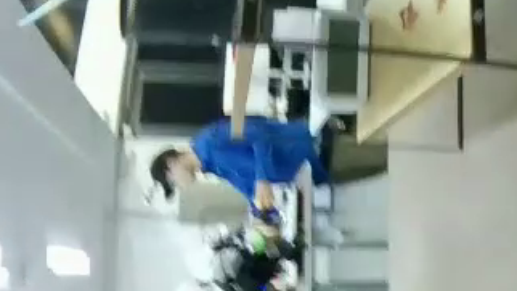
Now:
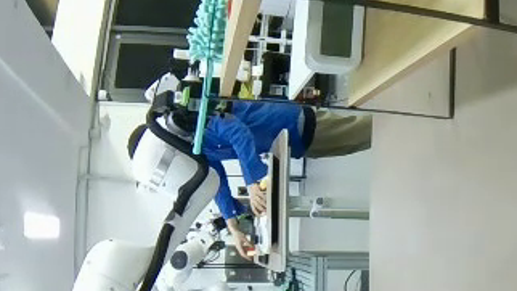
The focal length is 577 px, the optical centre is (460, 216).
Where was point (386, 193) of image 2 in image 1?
[402, 226]
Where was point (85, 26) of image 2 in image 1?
[108, 66]
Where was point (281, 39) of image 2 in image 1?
[304, 73]
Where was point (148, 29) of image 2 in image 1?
[171, 66]
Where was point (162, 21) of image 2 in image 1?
[185, 57]
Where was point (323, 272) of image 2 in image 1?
out of view
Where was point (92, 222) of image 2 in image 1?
[120, 257]
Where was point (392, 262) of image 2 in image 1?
out of view
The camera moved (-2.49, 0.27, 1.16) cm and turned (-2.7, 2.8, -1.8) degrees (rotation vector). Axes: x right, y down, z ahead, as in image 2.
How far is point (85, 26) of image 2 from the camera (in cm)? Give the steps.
Same point in image 1: (108, 66)
Lens distortion: too large to triangulate
Estimated depth ≈ 411.5 cm
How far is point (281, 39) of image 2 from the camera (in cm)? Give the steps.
Same point in image 1: (304, 73)
Lens distortion: too large to triangulate
Estimated depth ≈ 493.5 cm
